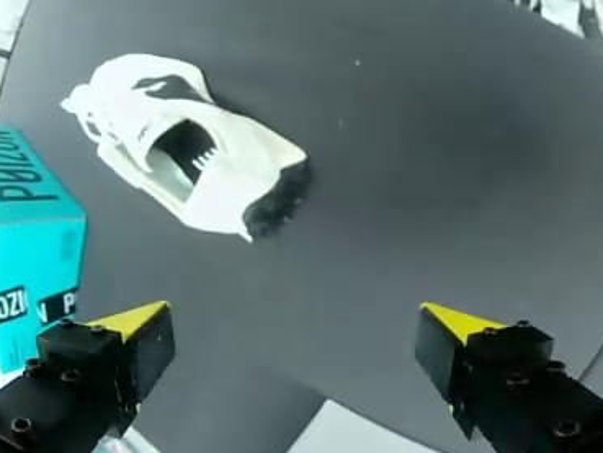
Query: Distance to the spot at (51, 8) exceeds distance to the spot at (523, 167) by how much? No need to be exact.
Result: Around 26 centimetres
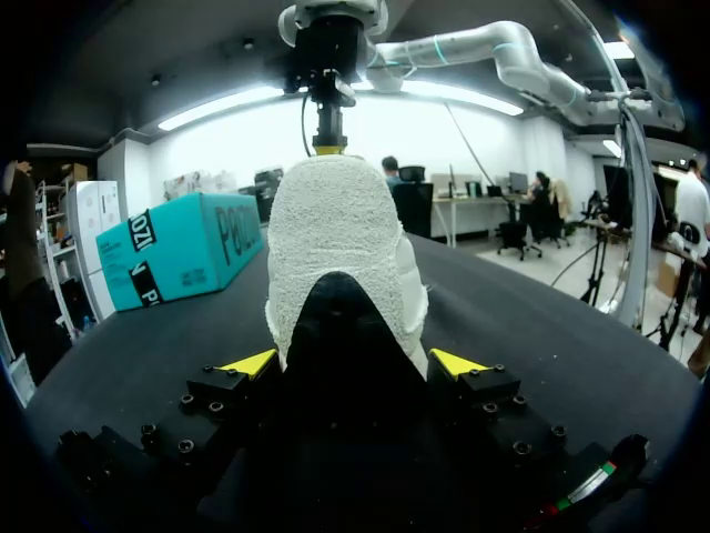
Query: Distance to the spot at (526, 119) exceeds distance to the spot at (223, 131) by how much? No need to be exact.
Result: Around 66 centimetres
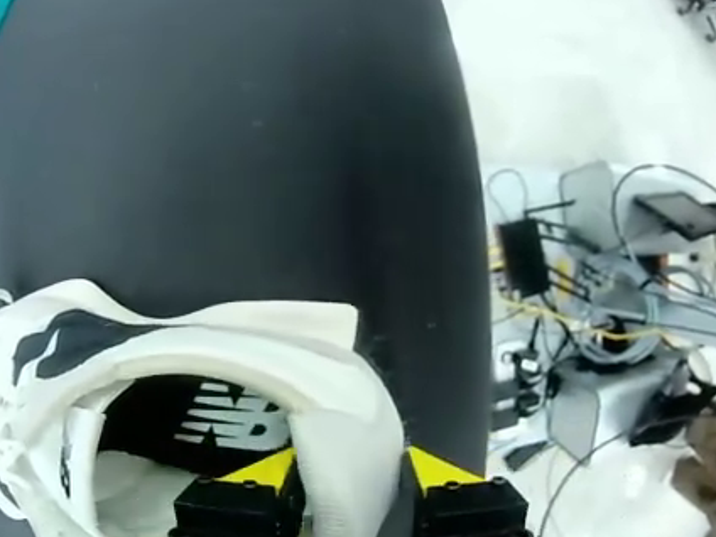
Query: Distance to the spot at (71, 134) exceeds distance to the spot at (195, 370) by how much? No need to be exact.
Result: Around 8 centimetres
